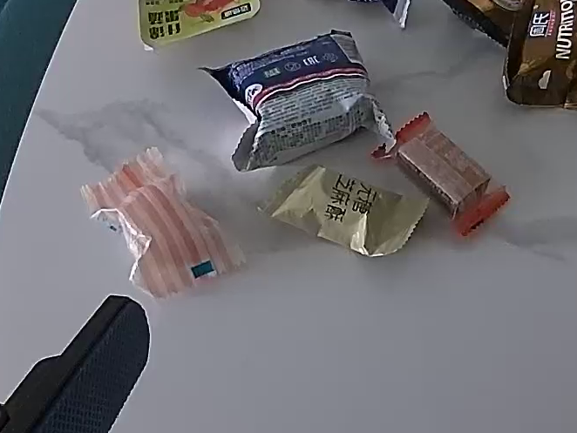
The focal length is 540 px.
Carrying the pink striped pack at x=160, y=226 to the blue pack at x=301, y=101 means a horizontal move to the right in the frame.
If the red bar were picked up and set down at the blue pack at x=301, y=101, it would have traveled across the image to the left.
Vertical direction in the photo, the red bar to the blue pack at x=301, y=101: up.
